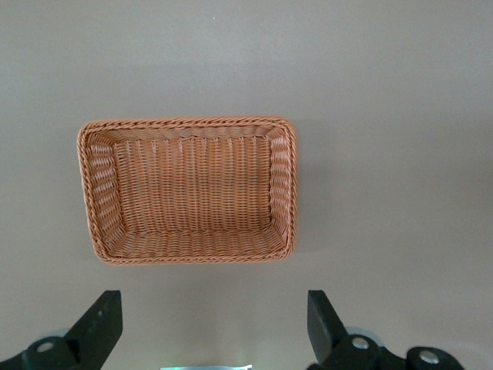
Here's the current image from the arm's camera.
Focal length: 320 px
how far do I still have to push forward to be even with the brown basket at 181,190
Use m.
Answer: Around 0.403 metres
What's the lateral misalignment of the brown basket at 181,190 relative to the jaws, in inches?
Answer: Left 3.4 inches
